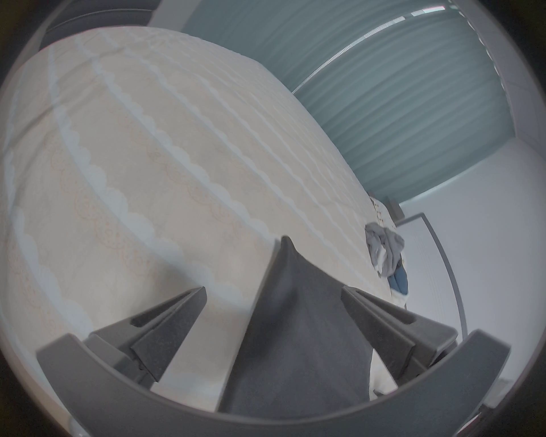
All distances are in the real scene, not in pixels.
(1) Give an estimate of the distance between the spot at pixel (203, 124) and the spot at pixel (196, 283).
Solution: approx. 19.0 cm
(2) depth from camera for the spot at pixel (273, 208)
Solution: approx. 19.6 cm
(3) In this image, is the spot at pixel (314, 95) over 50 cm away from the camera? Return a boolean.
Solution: true
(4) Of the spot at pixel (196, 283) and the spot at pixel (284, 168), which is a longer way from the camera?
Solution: the spot at pixel (284, 168)
